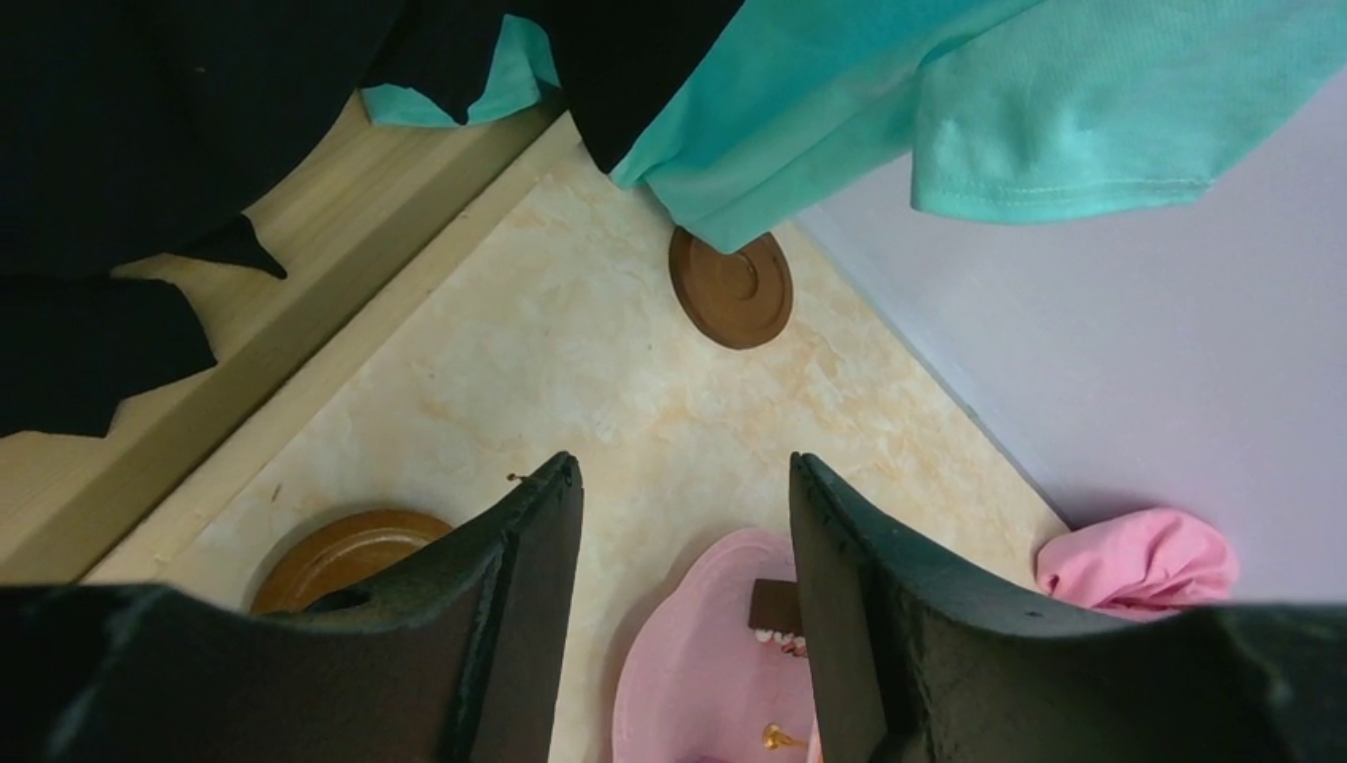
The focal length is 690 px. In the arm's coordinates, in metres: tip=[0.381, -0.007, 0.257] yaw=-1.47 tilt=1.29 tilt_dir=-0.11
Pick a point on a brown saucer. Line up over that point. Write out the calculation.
Brown saucer: at (731, 286)
Spot straight below the gripper: (398, 558)
Error right in the image ≈ 0.202 m
Error up in the image ≈ 0.203 m
Image right, in the arm's axes = (cos(yaw), sin(yaw)) = (cos(-1.47), sin(-1.47)) = (0.101, -0.995)
Image up, in the arm's axes = (-sin(yaw), cos(yaw)) = (0.995, 0.101)
Move = error right × image right + error up × image up = 0.202 × (0.101, -0.995) + 0.203 × (0.995, 0.101) = (0.222, -0.180) m
Goal = tip + move = (0.381, -0.007) + (0.222, -0.180) = (0.603, -0.187) m
Distance to move = √(0.222² + (-0.180)²) = 0.286 m
Lined up to begin with (within 0.02 m)? 0.286 ≥ 0.02, so no
